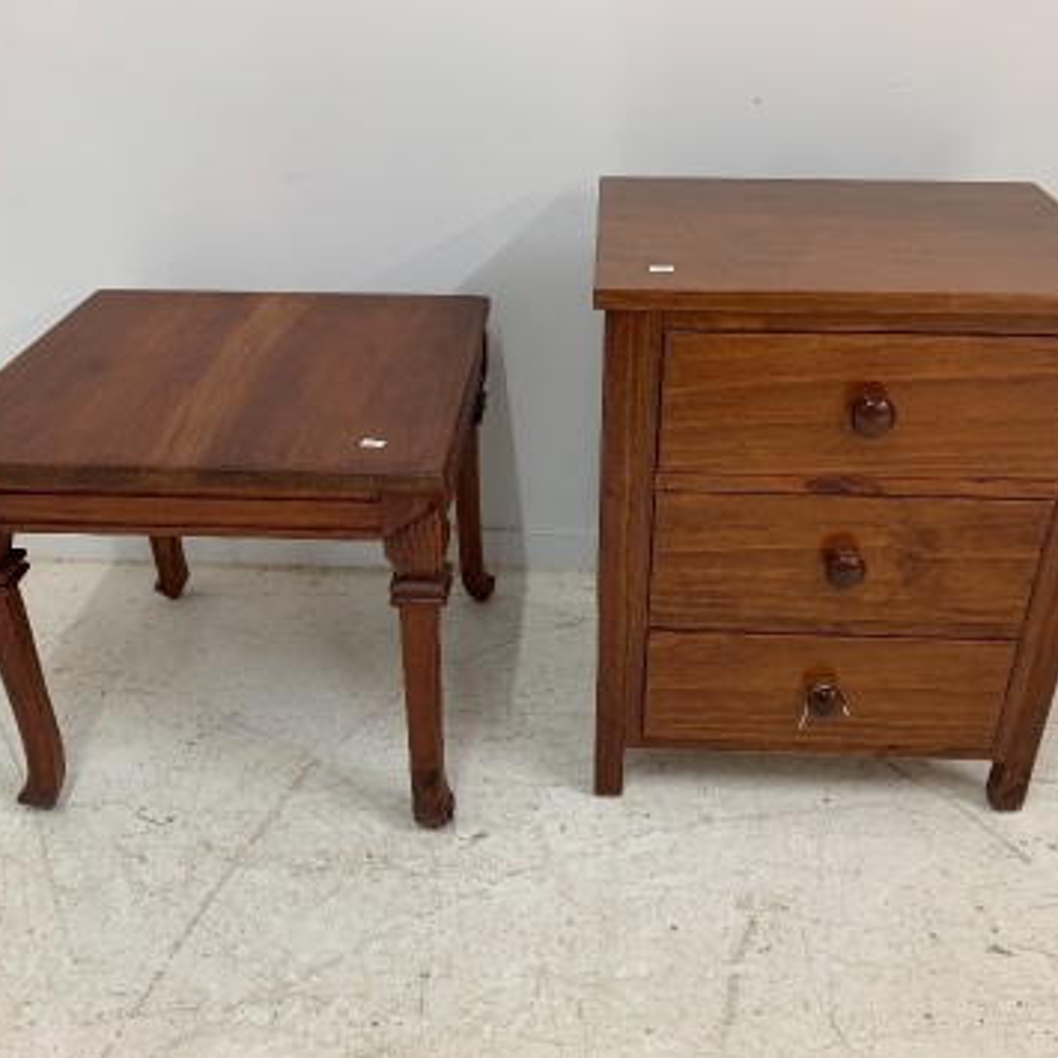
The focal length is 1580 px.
Any idea how far the top drawer @ (871, 403) is from the bedside chest @ (853, 460)? Give it in m. Answer in JSON.
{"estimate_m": 0.07}
From where this photo was taken, how far away is the top drawer @ (871, 403)? Give it in m. Answer in JSON.
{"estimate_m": 1.45}
